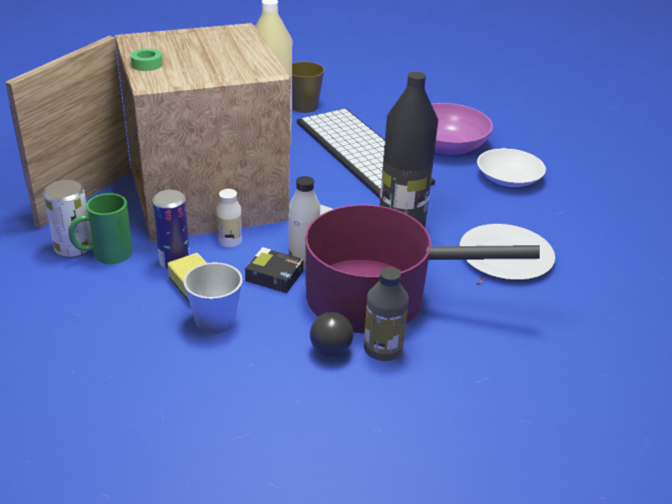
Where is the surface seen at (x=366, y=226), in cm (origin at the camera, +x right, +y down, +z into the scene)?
(5.2, -4.4, 142.6)

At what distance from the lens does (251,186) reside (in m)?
1.493

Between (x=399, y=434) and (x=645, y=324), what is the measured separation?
19.08 inches

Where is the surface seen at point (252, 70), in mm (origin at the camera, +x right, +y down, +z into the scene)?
(-143, -310, 1419)

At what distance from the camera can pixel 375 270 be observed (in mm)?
1441

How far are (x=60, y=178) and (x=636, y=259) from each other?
41.44 inches

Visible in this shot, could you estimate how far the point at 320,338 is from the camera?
4.033ft

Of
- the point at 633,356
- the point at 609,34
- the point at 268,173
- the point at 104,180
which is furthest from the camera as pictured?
the point at 609,34

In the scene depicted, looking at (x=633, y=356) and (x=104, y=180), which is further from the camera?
(x=104, y=180)

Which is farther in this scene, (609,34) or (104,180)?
(609,34)

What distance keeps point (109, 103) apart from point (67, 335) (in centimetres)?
49.4

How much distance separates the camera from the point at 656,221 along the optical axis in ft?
5.280

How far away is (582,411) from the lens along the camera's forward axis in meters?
1.195

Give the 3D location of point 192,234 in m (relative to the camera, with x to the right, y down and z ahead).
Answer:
(-0.261, -0.032, 1.510)

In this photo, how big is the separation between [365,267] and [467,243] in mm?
199

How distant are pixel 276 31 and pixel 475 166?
49.7 cm

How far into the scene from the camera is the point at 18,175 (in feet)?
5.436

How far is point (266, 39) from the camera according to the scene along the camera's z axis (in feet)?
5.352

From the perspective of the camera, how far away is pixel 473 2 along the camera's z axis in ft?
8.475

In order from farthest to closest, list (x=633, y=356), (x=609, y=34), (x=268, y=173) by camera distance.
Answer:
(x=609, y=34) > (x=268, y=173) > (x=633, y=356)

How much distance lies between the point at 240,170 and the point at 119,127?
304 mm

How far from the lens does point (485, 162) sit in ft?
5.693
